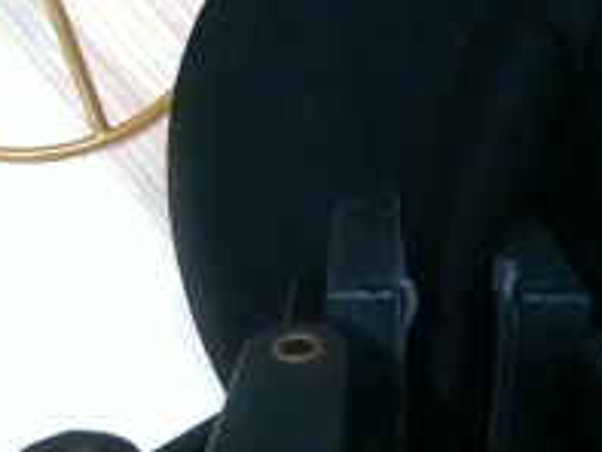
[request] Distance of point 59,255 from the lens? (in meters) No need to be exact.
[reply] That's 0.26 m.
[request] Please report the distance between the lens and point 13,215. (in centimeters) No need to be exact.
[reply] Maybe 27 cm.
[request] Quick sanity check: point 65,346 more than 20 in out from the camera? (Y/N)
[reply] N.
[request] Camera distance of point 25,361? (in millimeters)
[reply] Point 25,361 sits about 257 mm away.
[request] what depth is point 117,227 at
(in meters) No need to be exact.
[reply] About 0.26 m.
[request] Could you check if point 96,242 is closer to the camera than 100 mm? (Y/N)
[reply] N.
